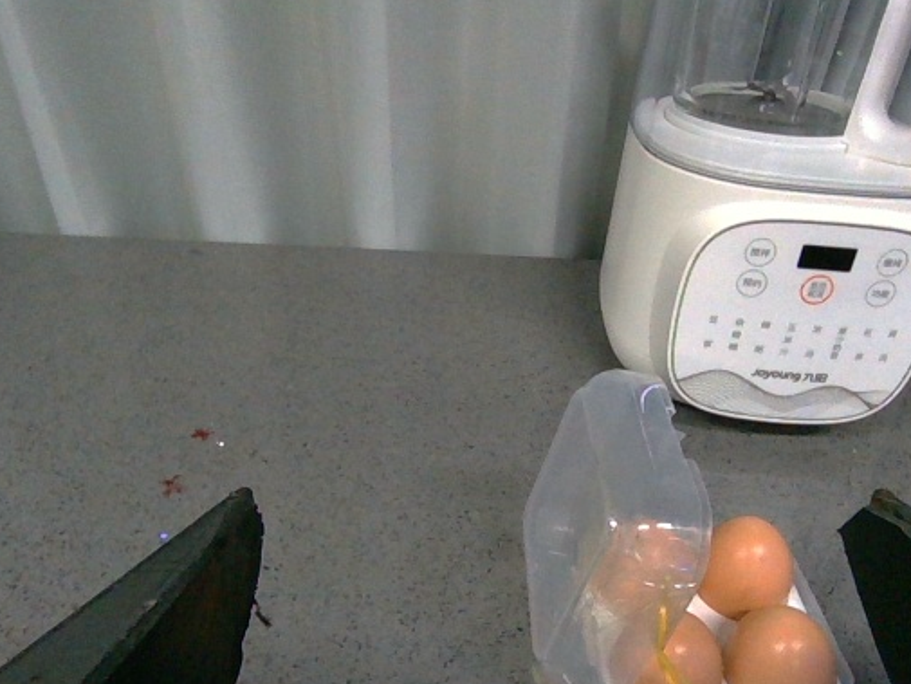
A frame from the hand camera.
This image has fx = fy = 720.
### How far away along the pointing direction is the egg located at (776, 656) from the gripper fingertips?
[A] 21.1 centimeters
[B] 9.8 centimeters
[B] 9.8 centimeters

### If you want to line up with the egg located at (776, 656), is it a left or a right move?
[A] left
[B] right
[B] right

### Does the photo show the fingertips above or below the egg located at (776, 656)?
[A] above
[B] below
[A] above

